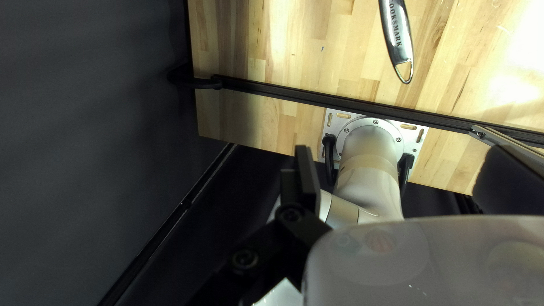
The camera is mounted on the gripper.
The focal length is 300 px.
Give me the depth of the surface at 243,32. I need it in centimetres.
=> 55.3 centimeters
Looking at this photo, is the surface at 234,111 or the surface at 541,151 farther from where the picture was taken?
=> The surface at 234,111
How far off is the surface at 98,240 from whoever took this picture? I need it in centimetres.
=> 58.3 centimeters
Work out which of the surface at 439,224 and the surface at 127,27 is closer to the camera.
=> The surface at 439,224
Compute the depth of the surface at 392,192 in camera coordinates. I need it in centimetres.
=> 40.0 centimeters
need distance the surface at 234,111 to the surface at 243,32
I need it in centimetres.
=> 16.3 centimeters
